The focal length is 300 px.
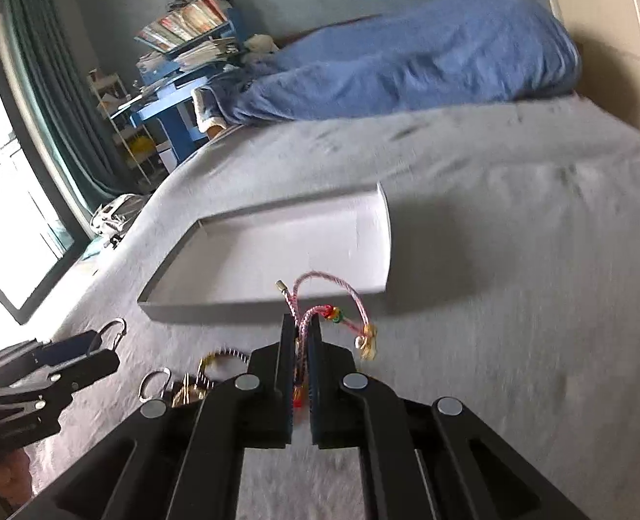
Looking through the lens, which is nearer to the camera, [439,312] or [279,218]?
[439,312]

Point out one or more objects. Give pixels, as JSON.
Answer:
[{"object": "pink braided cord bracelet", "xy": [326, 301]}]

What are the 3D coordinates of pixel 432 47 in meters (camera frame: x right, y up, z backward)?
(0.387, 0.689, -0.751)

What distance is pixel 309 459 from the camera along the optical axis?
17.6 cm

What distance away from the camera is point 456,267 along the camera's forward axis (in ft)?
0.910

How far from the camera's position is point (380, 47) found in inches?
33.47

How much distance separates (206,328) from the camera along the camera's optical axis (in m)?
0.307

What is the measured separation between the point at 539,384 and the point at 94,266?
191.3cm

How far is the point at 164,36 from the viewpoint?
4.052 ft

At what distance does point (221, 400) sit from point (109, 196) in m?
2.094

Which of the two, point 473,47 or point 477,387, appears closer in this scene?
point 477,387

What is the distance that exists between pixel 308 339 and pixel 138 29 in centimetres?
237.3

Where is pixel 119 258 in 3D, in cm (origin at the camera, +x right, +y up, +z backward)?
(-38.6, 0.0, -48.6)

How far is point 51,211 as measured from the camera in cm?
142.4

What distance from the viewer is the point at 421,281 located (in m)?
0.279

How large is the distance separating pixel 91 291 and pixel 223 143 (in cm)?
62.5

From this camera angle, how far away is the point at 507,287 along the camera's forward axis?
238mm

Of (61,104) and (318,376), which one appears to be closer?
(318,376)
